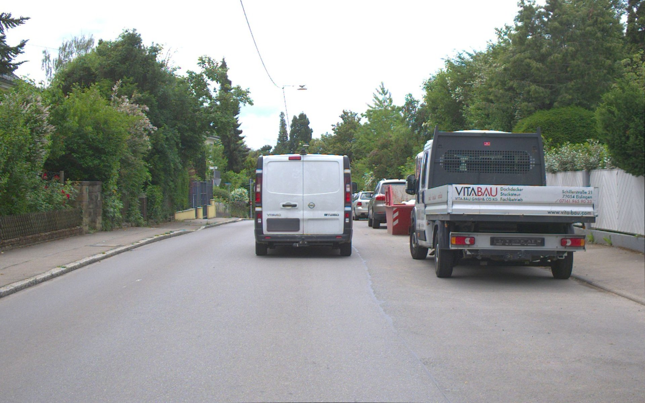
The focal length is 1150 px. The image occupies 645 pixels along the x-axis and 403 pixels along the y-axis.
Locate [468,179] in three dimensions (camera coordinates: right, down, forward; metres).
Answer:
(2.47, -0.30, 19.22)

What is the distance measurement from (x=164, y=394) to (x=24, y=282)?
8737mm

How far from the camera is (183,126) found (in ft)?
148

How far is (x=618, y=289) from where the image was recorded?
50.7ft

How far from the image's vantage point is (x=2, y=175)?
2228 cm

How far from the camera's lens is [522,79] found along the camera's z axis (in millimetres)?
33936

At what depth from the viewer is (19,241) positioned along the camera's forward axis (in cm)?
2294

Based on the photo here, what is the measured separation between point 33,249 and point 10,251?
78 centimetres

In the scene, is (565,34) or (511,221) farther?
(565,34)

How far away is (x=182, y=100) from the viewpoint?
4579 cm

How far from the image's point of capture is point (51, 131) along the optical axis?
991 inches

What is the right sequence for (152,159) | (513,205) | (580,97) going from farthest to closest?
(152,159)
(580,97)
(513,205)

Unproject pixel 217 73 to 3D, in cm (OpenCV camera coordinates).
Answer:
(-422, -506, 4718)

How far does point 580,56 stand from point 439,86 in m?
11.7

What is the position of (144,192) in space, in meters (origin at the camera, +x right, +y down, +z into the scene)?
(-5.84, -0.17, 38.19)

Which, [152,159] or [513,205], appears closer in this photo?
[513,205]

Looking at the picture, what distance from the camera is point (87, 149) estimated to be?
3237 centimetres

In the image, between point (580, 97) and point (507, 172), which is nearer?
point (507, 172)

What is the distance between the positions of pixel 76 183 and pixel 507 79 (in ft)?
42.9

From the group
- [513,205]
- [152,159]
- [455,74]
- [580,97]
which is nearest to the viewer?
[513,205]

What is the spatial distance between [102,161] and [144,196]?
6.51m

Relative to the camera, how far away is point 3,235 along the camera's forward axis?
21827 mm

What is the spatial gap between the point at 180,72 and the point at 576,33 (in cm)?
1899
